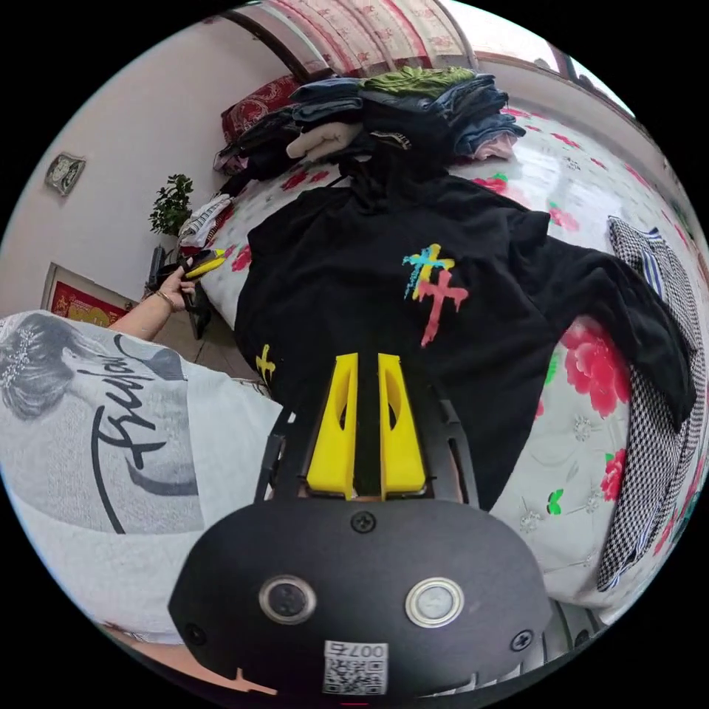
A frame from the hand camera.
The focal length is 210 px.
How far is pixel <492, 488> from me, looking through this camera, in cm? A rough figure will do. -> 22 cm
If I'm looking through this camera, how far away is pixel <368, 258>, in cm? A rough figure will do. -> 38 cm
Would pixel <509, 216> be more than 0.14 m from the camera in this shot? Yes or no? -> yes
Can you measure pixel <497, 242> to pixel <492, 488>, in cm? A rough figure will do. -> 41 cm
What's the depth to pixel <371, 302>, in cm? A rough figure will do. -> 36 cm
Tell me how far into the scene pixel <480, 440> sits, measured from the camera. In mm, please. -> 246 mm
